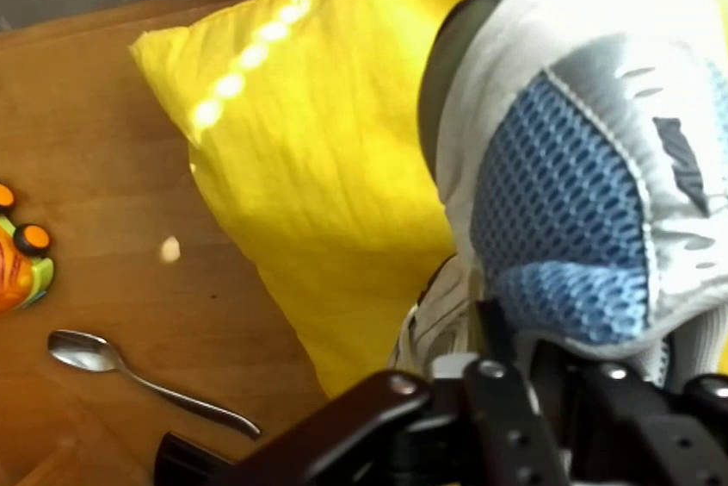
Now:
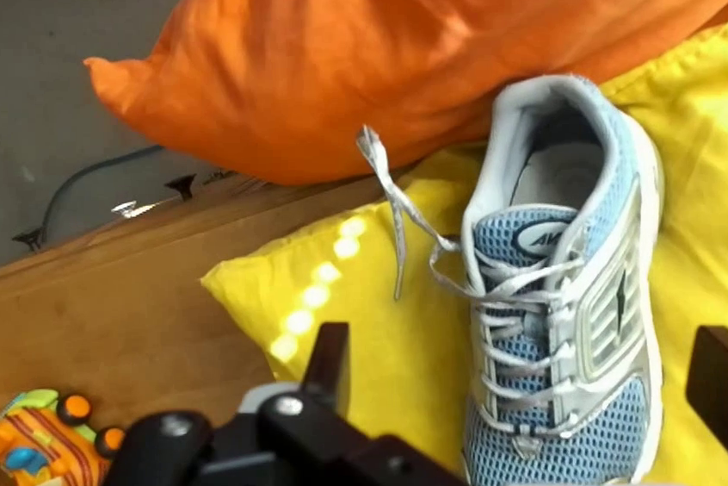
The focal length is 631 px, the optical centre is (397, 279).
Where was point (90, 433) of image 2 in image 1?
[10, 227]
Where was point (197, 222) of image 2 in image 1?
[148, 7]
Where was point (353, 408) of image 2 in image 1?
[270, 181]
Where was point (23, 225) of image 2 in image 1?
out of view
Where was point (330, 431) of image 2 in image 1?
on the gripper
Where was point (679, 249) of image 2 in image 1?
hidden
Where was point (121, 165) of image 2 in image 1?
hidden
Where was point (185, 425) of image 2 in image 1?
on the gripper
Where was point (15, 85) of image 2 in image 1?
out of view
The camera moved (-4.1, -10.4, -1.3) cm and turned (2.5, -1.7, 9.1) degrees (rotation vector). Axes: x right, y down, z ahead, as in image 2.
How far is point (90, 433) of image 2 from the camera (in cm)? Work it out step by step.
Same point in image 1: (10, 227)
Lens distortion: small
With the camera's turn undone = (10, 227) rotated by (-2.5, 1.7, -9.1) degrees = (34, 314)
Parallax in y = 314 - 433 = -119 px
Pixels from centre = 314 - 279 = 35 px
Depth = (focal length * move down - pixels from centre * move ahead) / parallax = (631 * (-10.4) - 35 * (-1.3)) / (-119) = (-6562.4 - (-45.5)) / (-119) = -6516.9 / (-119) = 54.8 cm
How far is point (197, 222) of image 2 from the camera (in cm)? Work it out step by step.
Same point in image 1: (148, 7)
Lens distortion: small
With the camera's turn undone = (148, 7) rotated by (-2.5, 1.7, -9.1) degrees = (137, 82)
Parallax in y = 82 - 222 = -140 px
Pixels from centre = 82 - 279 = -197 px
Depth = (focal length * move down - pixels from centre * move ahead) / parallax = (631 * (-10.4) - (-197) * (-1.3)) / (-140) = (-6562.4 - 256.1) / (-140) = -6818.5 / (-140) = 48.7 cm
